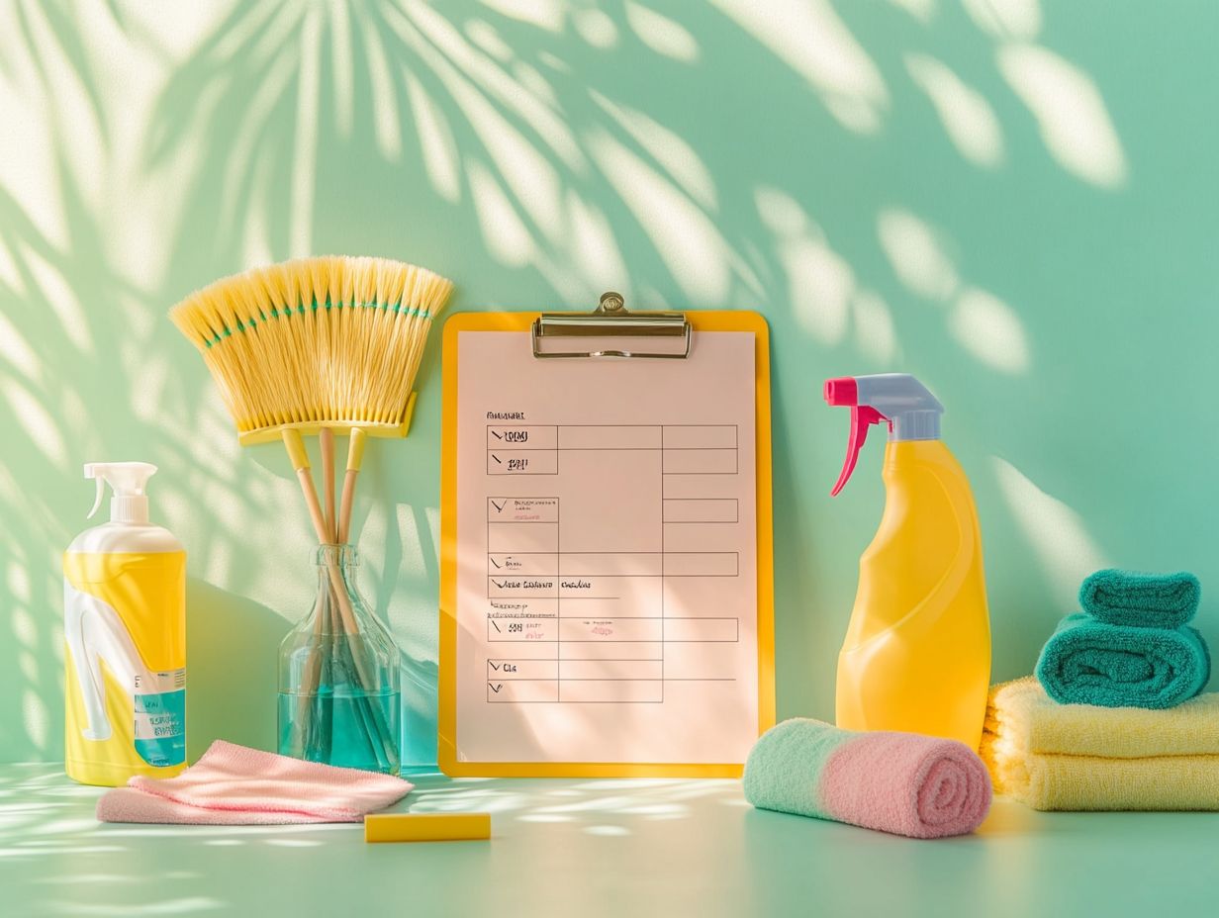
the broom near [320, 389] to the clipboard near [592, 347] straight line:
0.2 m
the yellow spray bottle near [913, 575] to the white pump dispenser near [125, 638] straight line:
0.5 m
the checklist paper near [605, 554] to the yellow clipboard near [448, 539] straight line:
0.1 m
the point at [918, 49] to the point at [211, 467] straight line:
0.6 m
